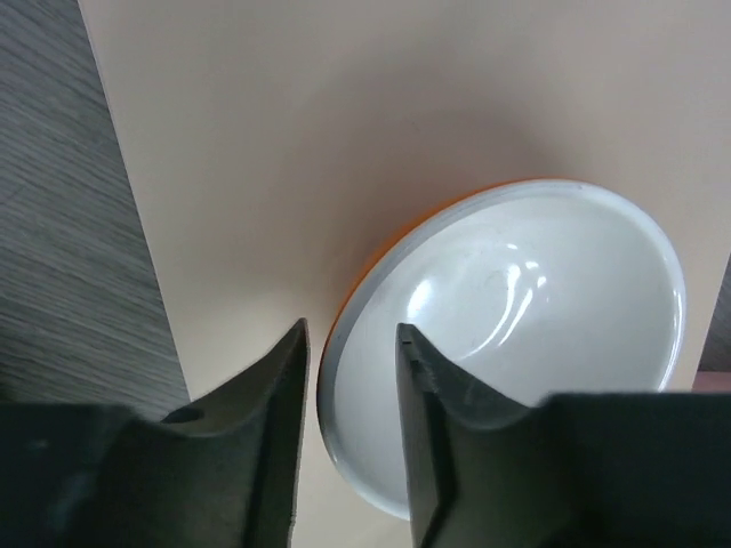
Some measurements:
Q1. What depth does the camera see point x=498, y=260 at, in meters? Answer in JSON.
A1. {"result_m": 0.159}

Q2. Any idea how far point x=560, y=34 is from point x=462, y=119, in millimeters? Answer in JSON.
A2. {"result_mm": 41}

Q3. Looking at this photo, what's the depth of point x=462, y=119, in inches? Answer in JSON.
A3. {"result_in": 5.9}

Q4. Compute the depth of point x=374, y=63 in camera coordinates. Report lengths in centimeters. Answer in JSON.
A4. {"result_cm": 13.7}

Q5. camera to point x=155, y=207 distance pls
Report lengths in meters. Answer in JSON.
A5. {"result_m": 0.141}

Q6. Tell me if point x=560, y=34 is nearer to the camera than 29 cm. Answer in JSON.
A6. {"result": true}

